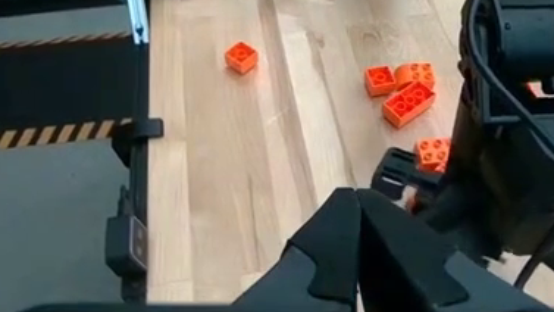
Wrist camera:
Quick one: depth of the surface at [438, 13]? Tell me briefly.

The surface at [438, 13] is at a depth of 68.1 centimeters.

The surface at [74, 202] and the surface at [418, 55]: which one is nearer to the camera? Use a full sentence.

The surface at [74, 202] and the surface at [418, 55] differ in depth, and the closer of them is the surface at [418, 55].

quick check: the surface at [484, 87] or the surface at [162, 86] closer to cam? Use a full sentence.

The surface at [484, 87] and the surface at [162, 86] differ in depth, and the closer of them is the surface at [484, 87].

